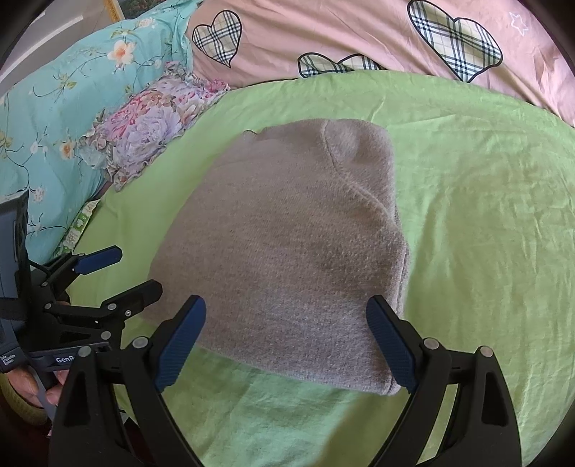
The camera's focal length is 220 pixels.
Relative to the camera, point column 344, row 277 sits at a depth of 135 millimeters.
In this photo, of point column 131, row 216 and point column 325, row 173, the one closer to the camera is point column 325, row 173.
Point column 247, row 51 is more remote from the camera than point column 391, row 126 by 144 millimeters.
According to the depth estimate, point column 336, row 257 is 139 millimeters from the camera.
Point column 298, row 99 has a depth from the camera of 390 millimeters.
